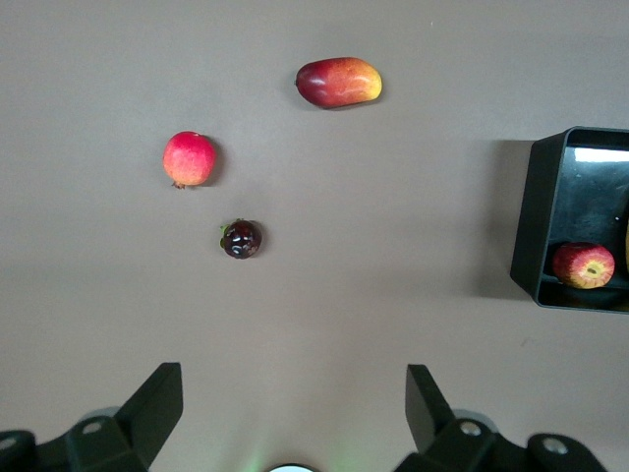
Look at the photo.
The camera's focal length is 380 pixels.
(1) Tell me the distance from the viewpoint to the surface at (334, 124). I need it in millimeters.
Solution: 585
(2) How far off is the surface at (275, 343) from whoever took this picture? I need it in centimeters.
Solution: 66.4
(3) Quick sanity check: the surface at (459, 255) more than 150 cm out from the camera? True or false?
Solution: False.
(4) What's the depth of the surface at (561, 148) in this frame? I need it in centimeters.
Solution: 48.6
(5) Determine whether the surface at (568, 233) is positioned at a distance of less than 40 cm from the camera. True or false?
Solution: False.
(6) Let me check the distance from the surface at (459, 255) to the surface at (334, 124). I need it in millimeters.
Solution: 290
